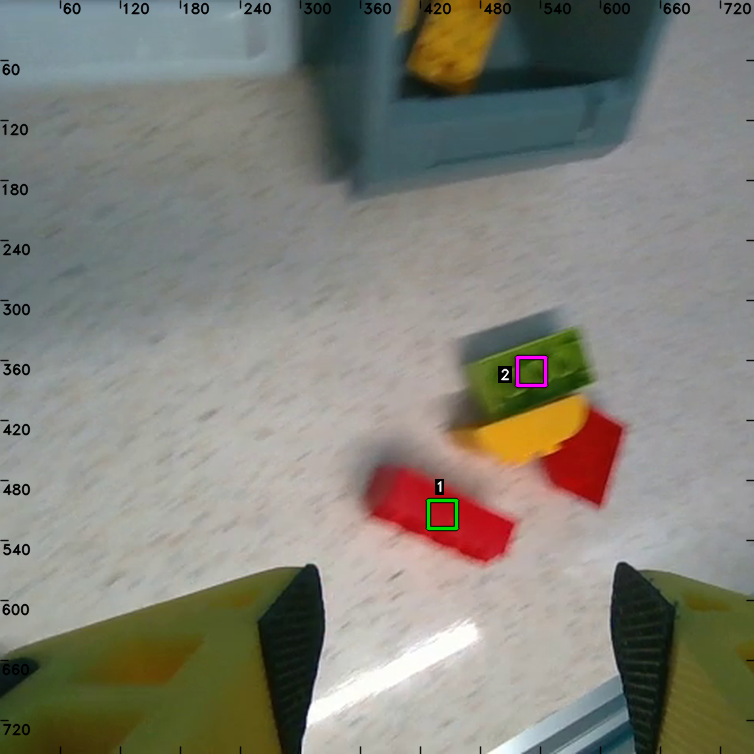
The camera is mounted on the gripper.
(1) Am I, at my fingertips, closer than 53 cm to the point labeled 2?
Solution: Yes
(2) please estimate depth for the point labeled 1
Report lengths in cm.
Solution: Around 26.2 cm
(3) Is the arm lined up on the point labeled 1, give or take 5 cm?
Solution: No
